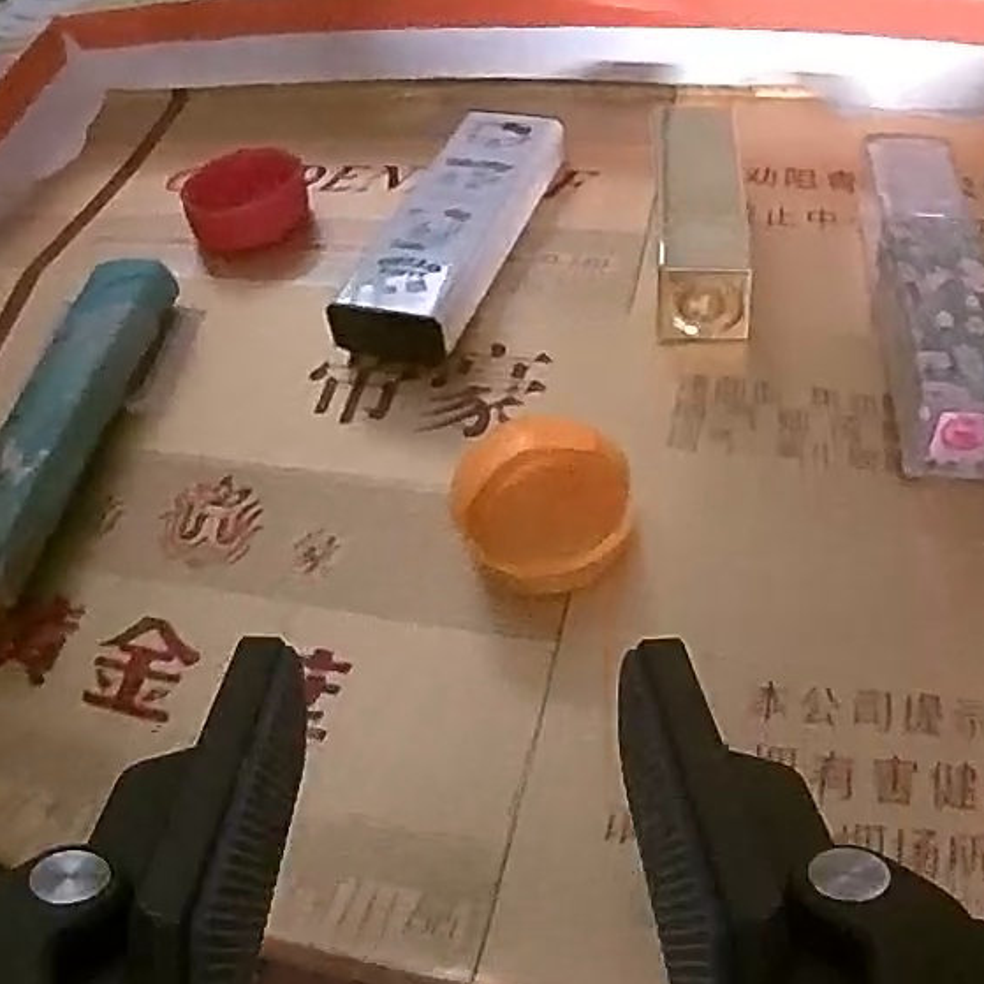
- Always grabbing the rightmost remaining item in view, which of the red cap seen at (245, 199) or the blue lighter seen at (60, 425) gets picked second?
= the blue lighter
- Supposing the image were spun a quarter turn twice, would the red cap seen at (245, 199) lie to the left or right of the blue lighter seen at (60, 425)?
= left
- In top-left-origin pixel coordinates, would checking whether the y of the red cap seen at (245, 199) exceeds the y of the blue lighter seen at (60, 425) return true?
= no
